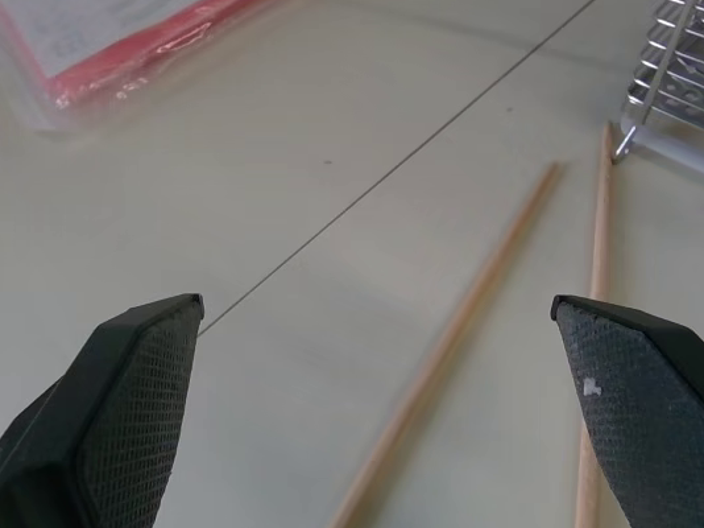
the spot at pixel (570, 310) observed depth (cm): 10.0
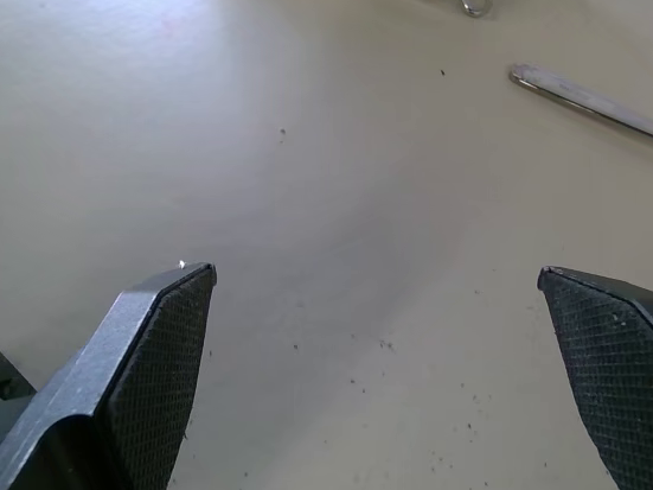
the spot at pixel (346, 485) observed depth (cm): 13.5
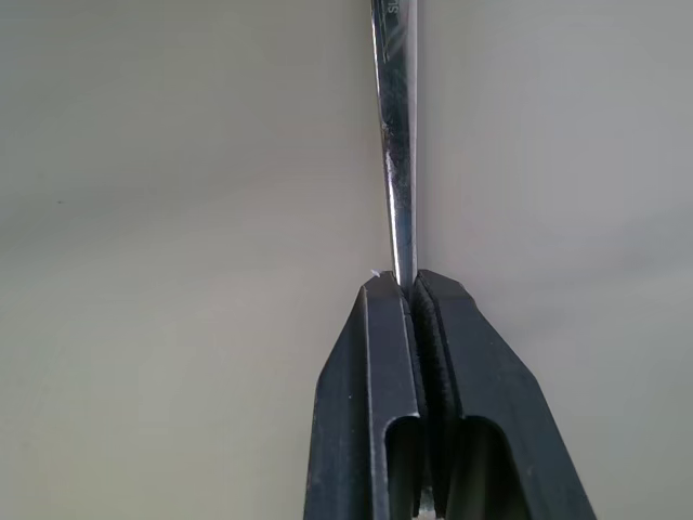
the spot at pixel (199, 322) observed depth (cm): 10.5
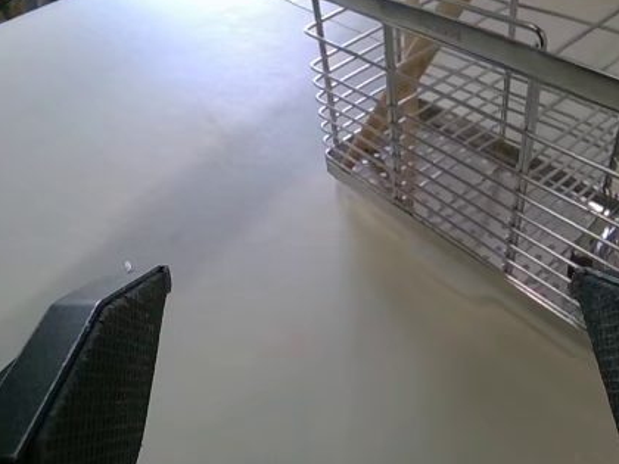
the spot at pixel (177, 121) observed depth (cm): 45.9
